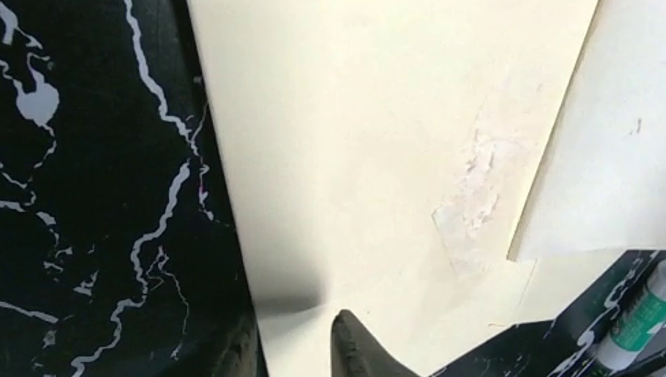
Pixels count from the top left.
Can you tell how far the surface at <171, 17> is from the camera (mm)? Number only.
88
Tell me how far it is between the surface at <493, 365> and the surface at <40, 187>. Answer in mm. Number only.
242
Distance of the surface at <399, 157> from the lens (mm)? Number only.
135
